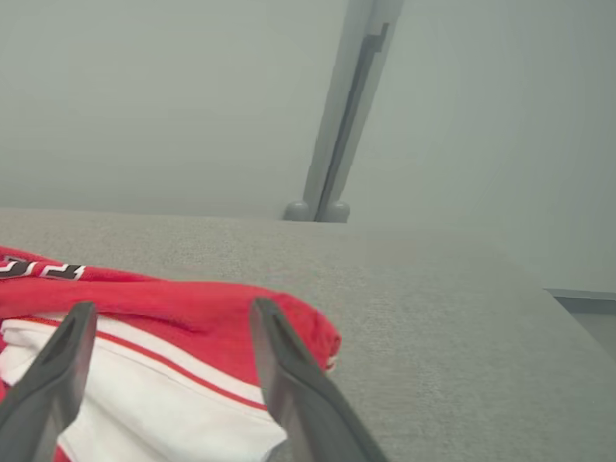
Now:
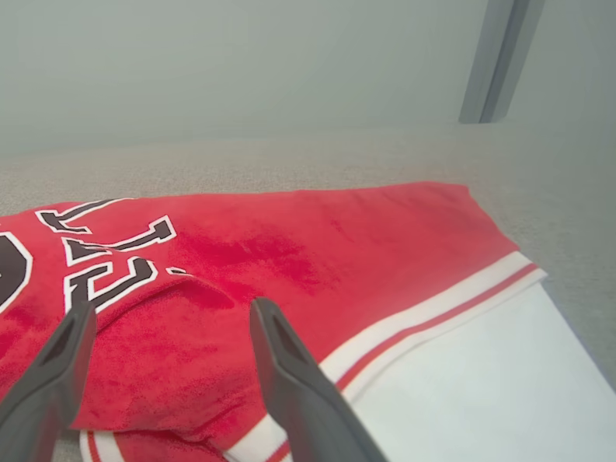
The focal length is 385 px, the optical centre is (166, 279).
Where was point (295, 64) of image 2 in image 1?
[163, 131]
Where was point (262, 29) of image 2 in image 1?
[132, 95]
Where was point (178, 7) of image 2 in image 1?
[48, 59]
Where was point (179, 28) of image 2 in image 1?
[49, 79]
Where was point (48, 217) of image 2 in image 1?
moved
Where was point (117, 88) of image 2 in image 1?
out of view
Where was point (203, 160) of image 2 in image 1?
[44, 241]
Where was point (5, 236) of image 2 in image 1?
moved
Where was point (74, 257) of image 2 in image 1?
moved
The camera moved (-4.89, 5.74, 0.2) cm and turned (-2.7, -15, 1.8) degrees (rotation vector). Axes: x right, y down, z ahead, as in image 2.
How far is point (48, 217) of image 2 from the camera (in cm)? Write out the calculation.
Match in image 1: it moved, so can't triangulate
Depth by eye ≈ 20.0 cm
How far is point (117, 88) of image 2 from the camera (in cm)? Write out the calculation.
Match in image 1: out of view, so can't triangulate
Depth by eye ≈ 64.4 cm
